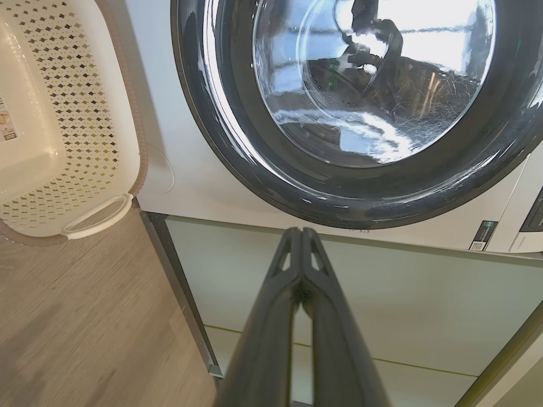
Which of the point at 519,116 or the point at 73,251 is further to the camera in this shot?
the point at 73,251

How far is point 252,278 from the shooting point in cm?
65.9

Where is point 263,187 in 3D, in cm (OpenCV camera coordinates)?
(-1.1, -2.5, 44.5)

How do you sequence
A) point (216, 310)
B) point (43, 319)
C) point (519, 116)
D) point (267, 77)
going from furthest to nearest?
point (216, 310)
point (43, 319)
point (267, 77)
point (519, 116)

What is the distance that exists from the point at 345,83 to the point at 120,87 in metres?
0.318

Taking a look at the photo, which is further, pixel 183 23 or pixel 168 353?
pixel 168 353

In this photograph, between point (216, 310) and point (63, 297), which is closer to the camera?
point (63, 297)

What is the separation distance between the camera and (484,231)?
419 millimetres

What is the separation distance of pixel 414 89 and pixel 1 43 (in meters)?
0.543

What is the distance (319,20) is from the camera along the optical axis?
13.72 inches

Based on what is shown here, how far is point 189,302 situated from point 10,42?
68.0 cm

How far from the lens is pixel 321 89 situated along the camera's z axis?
39.1cm

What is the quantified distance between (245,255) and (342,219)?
267 millimetres

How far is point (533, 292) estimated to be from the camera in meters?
0.453

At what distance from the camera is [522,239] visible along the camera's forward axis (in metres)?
0.411

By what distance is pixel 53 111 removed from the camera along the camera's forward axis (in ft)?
1.428

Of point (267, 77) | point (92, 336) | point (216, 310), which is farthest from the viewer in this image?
point (216, 310)

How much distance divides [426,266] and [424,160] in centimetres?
22.4

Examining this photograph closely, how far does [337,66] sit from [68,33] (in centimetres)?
35.9

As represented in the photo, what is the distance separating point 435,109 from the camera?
355 mm

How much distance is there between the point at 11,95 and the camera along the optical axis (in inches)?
15.34

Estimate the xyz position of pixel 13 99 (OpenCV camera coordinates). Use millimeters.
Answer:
(-347, -141, 392)

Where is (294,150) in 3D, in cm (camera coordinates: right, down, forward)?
(3.5, -7.9, 41.9)
